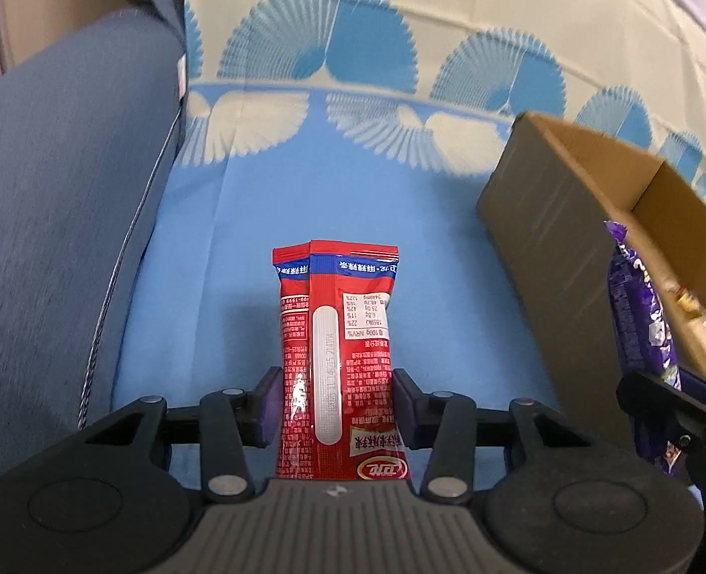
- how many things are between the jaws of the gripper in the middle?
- just one
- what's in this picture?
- a black gripper has a red snack packet between its jaws, with blue patterned fabric behind it and an open cardboard box to the right.
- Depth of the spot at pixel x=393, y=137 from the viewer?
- 18.3 inches.
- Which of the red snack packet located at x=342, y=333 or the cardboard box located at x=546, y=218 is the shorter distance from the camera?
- The red snack packet.
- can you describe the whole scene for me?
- a red packet with printed labels is between the jaws of a black gripper, over blue and cream fabric with a fan-like pattern. there's a grey-blue padded piece with dark piping on the left. on the right there's an open cardboard box, with a shiny purple packet in front of it.
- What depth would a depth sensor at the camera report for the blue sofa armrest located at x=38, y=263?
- 5.2 inches.
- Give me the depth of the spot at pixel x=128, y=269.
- 9.9 inches.
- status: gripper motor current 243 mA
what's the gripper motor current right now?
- 243 mA
